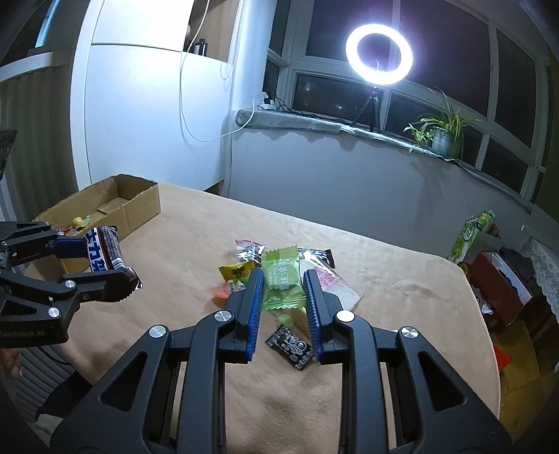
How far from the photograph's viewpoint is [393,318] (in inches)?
9.81

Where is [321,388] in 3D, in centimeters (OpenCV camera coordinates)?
(4.1, 16.7, 16.4)

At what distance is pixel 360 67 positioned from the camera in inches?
25.38

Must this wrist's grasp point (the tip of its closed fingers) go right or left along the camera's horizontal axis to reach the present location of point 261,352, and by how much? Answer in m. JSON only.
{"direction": "left", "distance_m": 0.020}

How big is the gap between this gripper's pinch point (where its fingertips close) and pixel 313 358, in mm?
135

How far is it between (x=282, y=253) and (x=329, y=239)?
0.283m

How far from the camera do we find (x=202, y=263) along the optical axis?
0.303 meters

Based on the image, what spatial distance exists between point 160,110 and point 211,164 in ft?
1.199

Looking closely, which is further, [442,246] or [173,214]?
[442,246]

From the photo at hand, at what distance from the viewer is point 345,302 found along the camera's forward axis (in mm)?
233

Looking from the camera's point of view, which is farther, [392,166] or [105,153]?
[392,166]

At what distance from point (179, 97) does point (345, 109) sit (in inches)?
47.62

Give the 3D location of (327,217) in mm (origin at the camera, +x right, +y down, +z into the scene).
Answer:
(197, -14, 880)

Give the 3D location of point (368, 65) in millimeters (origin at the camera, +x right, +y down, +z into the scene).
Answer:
(347, -611, 628)

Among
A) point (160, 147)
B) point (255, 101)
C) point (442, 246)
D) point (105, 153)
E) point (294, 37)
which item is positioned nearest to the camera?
point (105, 153)

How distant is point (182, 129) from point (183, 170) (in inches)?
5.68

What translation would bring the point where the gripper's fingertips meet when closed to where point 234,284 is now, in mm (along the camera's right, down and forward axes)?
(-59, 44, 132)

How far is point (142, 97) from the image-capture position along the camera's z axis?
0.403m

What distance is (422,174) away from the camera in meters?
0.687

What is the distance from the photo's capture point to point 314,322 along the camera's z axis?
0.081m

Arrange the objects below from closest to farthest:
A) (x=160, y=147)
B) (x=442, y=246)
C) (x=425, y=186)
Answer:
(x=160, y=147) < (x=425, y=186) < (x=442, y=246)

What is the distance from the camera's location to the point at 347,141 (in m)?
0.739

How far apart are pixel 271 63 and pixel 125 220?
132.1 cm

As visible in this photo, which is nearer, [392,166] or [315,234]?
[315,234]

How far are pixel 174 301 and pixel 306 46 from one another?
168.3 centimetres

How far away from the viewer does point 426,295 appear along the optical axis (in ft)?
0.944

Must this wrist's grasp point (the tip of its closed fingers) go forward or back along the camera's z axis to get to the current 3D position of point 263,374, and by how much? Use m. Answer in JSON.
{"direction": "forward", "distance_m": 0.045}
